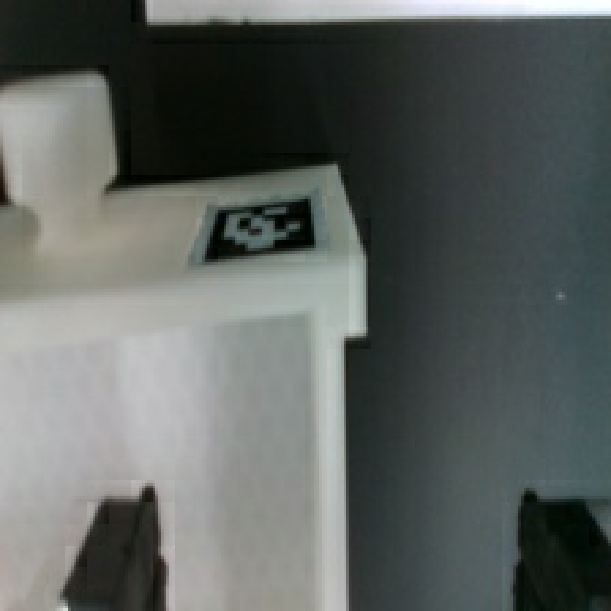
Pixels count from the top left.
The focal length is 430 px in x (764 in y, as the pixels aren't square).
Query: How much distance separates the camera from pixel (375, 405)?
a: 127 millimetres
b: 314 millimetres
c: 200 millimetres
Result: a
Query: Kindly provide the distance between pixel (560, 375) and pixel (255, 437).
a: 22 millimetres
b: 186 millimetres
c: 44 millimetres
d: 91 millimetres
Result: d
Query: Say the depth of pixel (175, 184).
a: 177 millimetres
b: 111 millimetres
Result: b
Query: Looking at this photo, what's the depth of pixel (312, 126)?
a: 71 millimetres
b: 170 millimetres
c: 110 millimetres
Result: c
